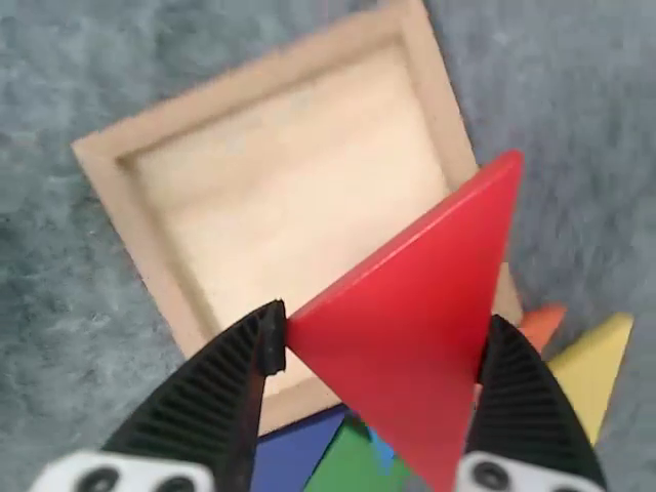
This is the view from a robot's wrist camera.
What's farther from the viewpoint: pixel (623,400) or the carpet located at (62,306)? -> pixel (623,400)
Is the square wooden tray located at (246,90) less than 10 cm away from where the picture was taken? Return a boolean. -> false
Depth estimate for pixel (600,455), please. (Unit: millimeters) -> 209 mm
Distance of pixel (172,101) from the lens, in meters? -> 0.155 m
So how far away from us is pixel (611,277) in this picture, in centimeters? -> 19.1 cm
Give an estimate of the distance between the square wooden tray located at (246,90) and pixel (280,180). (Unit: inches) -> 1.3 in
